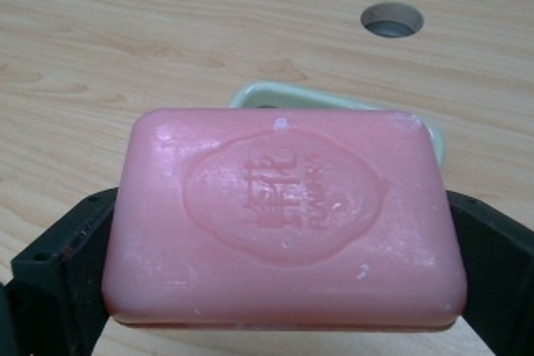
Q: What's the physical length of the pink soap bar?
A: About 73 millimeters, I think.
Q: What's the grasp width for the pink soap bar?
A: 50 millimeters wide.
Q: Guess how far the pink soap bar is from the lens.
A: Depth: 74 millimeters.
